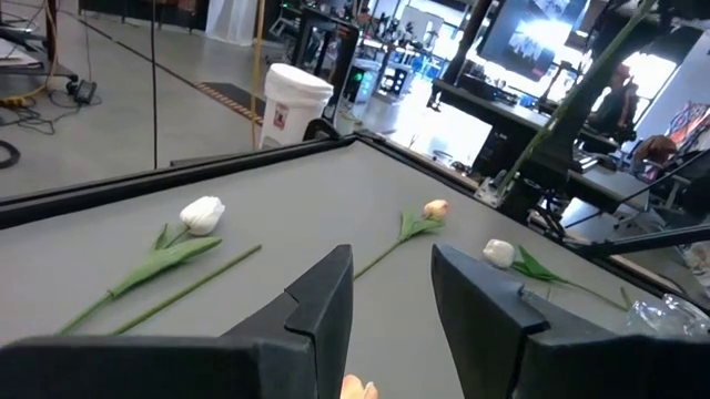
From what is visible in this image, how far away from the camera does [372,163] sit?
2.313ft

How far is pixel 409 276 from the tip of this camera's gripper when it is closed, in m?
0.331

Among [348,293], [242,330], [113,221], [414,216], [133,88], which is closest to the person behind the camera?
[242,330]

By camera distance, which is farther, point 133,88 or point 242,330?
point 133,88

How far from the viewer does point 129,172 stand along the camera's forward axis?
187.3 centimetres

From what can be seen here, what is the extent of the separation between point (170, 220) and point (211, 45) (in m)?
5.441

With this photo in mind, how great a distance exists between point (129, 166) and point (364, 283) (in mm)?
1981

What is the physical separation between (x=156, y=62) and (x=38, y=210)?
3.979 metres

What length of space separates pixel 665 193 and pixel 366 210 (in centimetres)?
449.6

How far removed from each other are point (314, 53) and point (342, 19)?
539 mm

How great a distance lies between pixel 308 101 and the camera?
234.7 centimetres

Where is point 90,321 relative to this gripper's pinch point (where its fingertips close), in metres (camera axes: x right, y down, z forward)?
(-0.196, 0.064, 0.138)

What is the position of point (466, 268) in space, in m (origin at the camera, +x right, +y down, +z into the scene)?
(0.025, 0.015, 0.084)

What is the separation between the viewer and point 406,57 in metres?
4.884

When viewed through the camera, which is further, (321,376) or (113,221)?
(113,221)

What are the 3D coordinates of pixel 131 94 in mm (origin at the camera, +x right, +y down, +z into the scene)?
(-1717, -822, 2699)

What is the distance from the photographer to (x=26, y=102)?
2095 mm

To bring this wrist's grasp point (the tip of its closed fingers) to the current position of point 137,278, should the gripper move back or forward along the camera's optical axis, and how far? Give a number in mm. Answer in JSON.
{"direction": "forward", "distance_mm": 172}

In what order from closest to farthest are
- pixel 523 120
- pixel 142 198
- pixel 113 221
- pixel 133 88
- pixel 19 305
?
pixel 19 305 < pixel 113 221 < pixel 142 198 < pixel 523 120 < pixel 133 88

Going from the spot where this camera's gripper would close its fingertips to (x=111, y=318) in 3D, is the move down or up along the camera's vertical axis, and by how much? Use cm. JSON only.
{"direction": "down", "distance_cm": 6.4}

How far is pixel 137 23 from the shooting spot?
4556mm

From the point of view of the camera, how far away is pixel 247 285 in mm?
327

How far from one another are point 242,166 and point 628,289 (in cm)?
65.3

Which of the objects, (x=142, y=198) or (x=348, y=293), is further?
(x=142, y=198)

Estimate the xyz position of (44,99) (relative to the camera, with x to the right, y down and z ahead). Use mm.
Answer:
(-1947, -646, 2210)

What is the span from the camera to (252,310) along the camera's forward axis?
0.305 meters

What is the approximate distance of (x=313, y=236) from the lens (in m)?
0.431
